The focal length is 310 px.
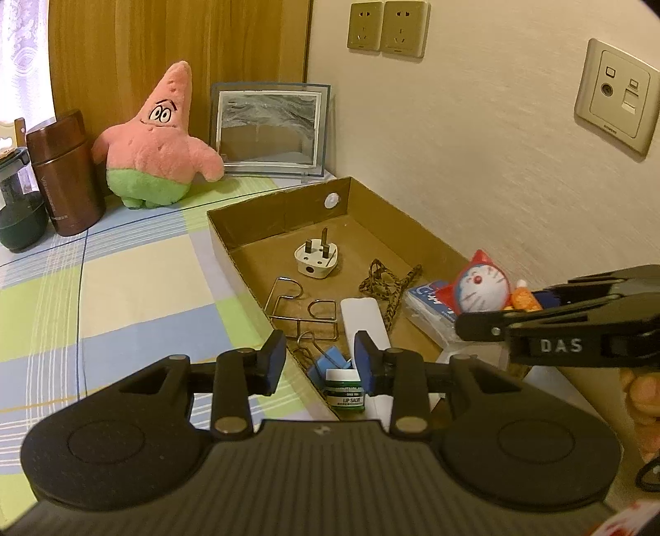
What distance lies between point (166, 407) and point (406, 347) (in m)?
0.265

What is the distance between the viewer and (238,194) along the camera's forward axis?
1.640 feet

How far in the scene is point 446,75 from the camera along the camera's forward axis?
0.306 m

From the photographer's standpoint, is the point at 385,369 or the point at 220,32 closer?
the point at 385,369

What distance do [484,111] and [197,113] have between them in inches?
18.82

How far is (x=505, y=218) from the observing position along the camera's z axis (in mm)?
304

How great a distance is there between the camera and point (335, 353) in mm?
254

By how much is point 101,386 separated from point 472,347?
0.352 m

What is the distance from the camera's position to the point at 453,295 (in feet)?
0.665

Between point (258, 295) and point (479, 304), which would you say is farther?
point (258, 295)

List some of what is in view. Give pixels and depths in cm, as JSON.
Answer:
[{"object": "pink plush star", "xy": [159, 140], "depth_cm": 39.1}, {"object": "lip salve jar", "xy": [345, 390], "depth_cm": 21.8}, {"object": "checked cloth", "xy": [136, 289], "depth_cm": 32.4}, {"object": "brown flask", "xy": [66, 173], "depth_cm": 34.2}]

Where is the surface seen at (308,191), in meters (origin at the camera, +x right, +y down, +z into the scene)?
(-0.018, -0.094, 0.405)

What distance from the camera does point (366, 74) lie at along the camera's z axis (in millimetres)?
424

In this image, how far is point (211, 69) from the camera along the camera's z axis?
45.8 centimetres

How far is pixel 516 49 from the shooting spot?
0.213m

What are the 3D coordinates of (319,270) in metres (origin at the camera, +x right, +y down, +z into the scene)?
(-0.003, 0.009, 0.347)

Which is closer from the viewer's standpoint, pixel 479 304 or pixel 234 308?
pixel 479 304

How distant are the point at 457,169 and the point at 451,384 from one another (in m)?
0.328
